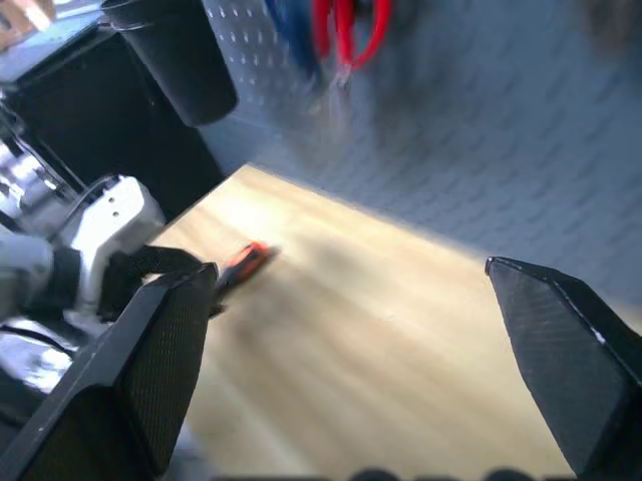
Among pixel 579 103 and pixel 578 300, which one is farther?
pixel 579 103

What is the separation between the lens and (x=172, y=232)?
577 mm

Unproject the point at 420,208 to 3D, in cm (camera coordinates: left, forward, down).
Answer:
(-10.3, 38.4, -3.1)

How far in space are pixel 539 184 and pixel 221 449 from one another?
321 millimetres

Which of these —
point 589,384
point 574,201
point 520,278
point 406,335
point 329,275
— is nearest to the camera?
point 589,384

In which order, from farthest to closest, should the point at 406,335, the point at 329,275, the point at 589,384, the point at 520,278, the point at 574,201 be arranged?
the point at 329,275
the point at 406,335
the point at 574,201
the point at 520,278
the point at 589,384

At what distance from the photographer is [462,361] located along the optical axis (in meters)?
0.306

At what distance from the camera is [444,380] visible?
30.1 centimetres

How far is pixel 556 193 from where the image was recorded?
10.26 inches

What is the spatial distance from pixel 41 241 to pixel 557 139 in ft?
1.154

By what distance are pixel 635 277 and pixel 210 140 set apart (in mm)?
623

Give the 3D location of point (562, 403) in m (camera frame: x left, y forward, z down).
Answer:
(-0.047, 0.074, 0.031)

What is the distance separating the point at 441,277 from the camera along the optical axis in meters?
0.365

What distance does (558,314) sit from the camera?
75mm

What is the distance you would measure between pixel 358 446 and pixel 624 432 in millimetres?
263

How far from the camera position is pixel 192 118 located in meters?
0.372

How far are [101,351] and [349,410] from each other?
28.1 cm

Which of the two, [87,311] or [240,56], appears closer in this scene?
[87,311]

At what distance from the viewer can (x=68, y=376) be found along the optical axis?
0.062m

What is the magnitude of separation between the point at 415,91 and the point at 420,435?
248 millimetres

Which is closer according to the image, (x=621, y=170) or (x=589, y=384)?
(x=589, y=384)

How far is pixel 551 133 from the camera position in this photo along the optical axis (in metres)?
0.234

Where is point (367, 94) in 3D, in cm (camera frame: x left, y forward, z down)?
(-4.3, 32.1, -11.9)
